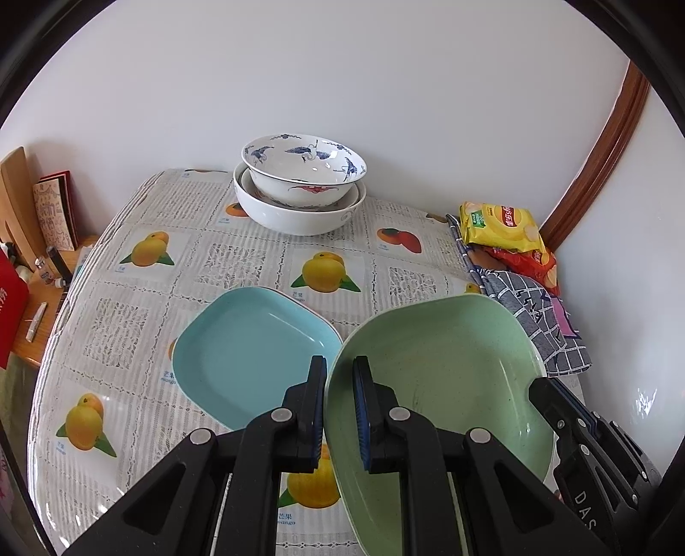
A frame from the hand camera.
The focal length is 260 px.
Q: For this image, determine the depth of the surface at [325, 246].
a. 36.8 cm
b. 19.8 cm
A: a
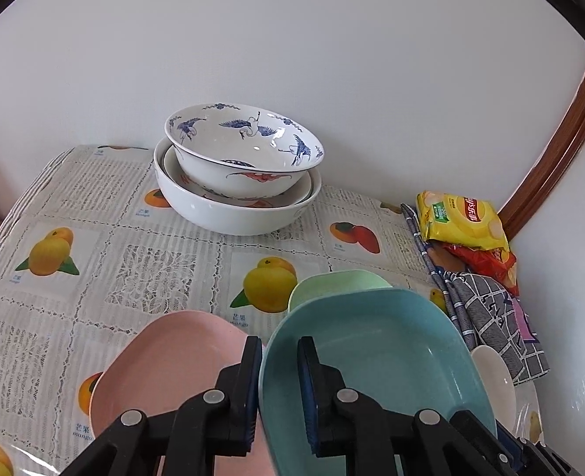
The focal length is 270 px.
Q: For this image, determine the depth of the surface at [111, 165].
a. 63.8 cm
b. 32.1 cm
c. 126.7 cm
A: b
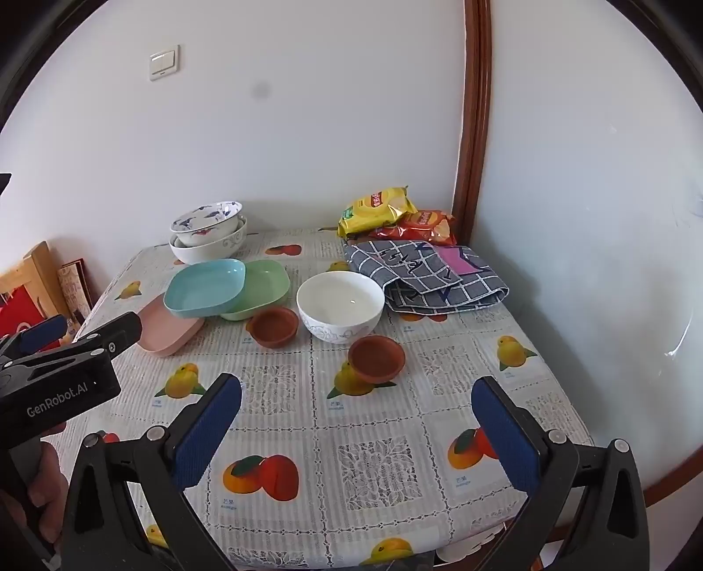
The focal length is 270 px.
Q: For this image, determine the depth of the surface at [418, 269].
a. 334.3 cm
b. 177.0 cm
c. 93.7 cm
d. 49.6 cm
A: d
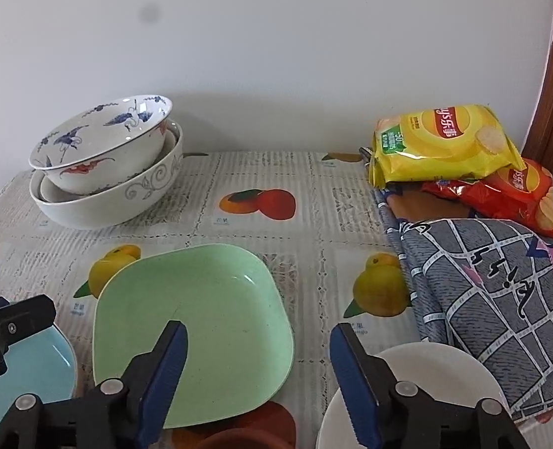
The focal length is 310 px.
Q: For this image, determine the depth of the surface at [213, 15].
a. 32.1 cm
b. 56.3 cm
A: a
